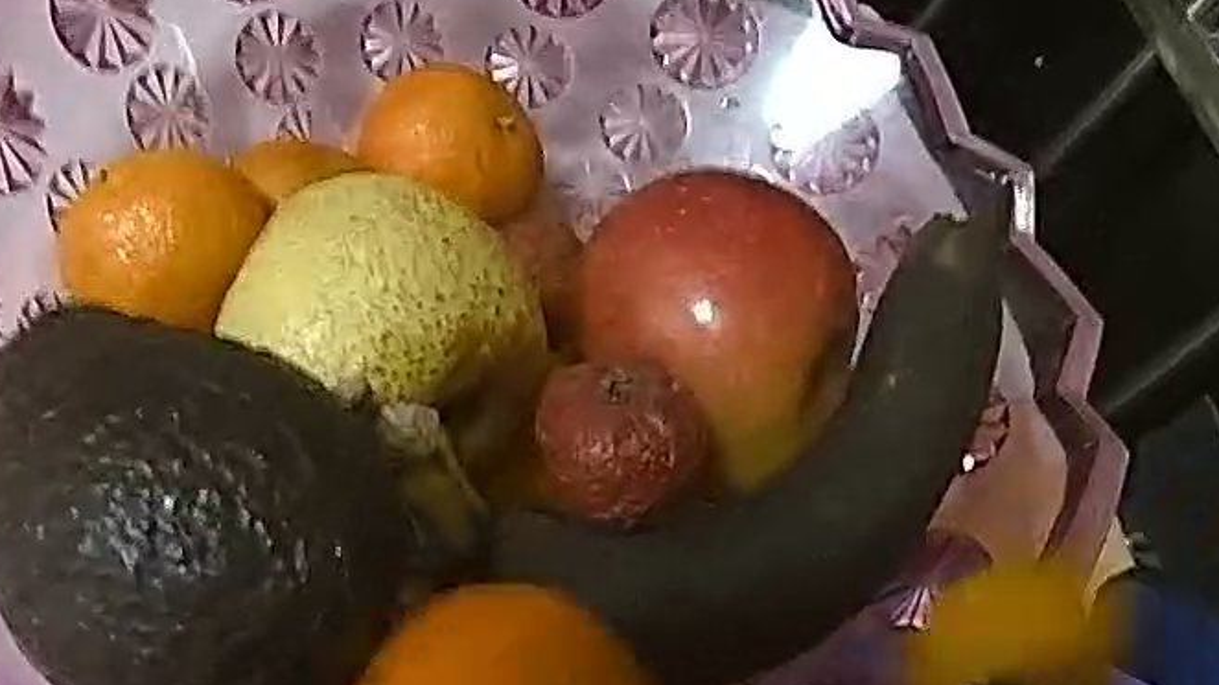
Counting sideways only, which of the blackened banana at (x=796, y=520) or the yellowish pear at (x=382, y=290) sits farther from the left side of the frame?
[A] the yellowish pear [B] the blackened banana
[B]
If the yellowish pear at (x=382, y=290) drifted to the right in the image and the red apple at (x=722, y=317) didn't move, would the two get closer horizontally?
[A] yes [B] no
[A]
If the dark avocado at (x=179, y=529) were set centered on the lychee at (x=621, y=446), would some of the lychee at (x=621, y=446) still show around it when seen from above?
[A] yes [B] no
[B]
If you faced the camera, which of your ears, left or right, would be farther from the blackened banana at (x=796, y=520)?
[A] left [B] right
[B]
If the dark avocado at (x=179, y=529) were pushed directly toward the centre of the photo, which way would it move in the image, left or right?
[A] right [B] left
[A]
